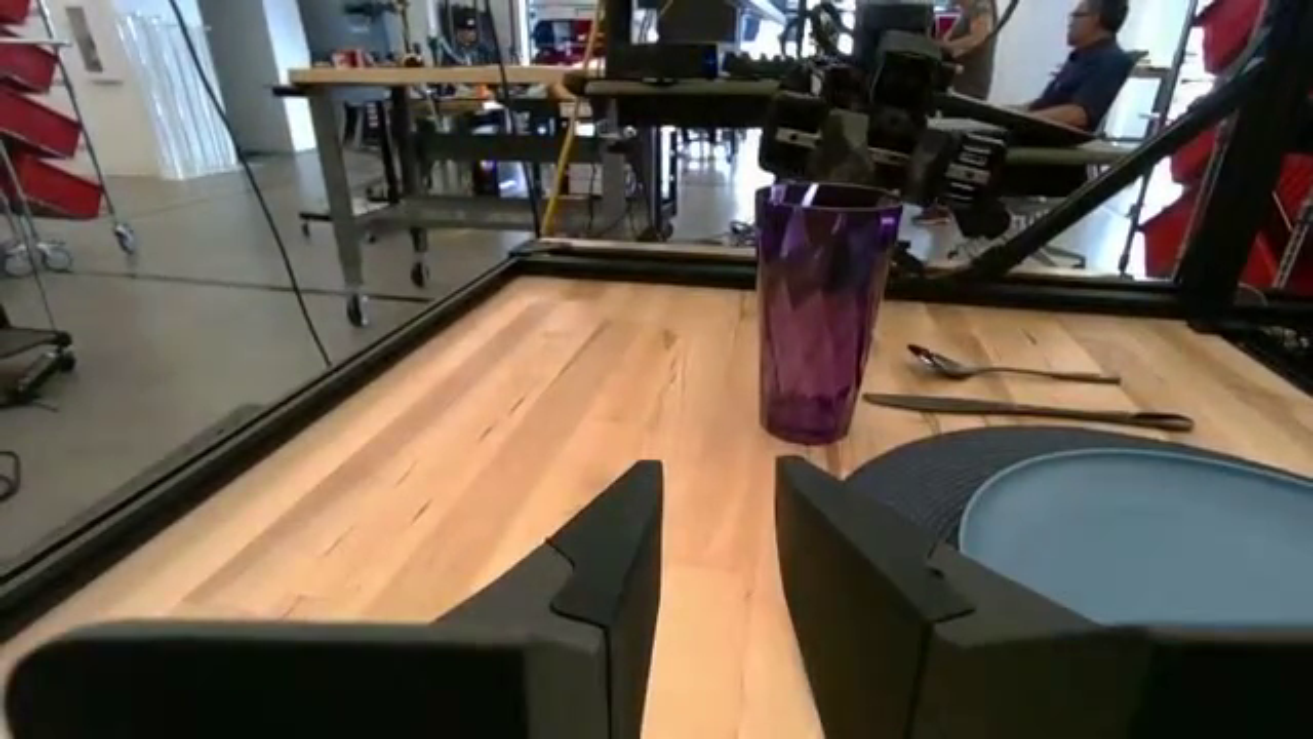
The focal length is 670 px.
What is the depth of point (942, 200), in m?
0.536
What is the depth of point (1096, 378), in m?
0.535
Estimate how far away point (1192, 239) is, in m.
0.659
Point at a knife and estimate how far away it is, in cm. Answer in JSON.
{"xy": [928, 403], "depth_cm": 49.5}
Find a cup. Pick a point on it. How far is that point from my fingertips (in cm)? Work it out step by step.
Where the fingertips would meet: pixel (723, 492), depth: about 11.0 cm
Cup: pixel (827, 224), depth: about 37.2 cm
Ahead = object depth - fingertip depth = 37.2 - 11.0 = 26.2 cm
Right of the fingertips: about 8.3 cm
Down from the fingertips: about -10.4 cm
Total distance = sqrt(ahead^2 + right^2 + down^2) = sqrt(26.2^2 + 8.3^2 + (-10.4)^2) = 29.4 cm
